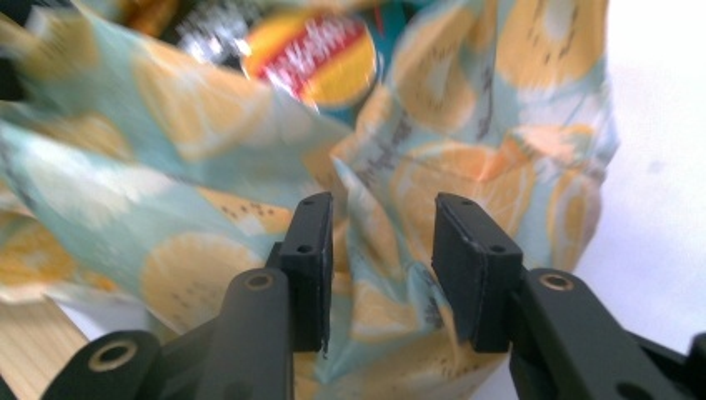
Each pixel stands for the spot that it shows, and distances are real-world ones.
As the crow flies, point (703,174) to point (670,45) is 0.11 m.
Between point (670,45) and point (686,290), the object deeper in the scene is point (670,45).
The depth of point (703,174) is 0.18 m.
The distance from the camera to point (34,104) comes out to 0.14 m.
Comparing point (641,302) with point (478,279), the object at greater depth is point (641,302).
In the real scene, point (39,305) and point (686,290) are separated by 0.29 m, point to point.
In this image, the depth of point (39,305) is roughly 0.17 m.
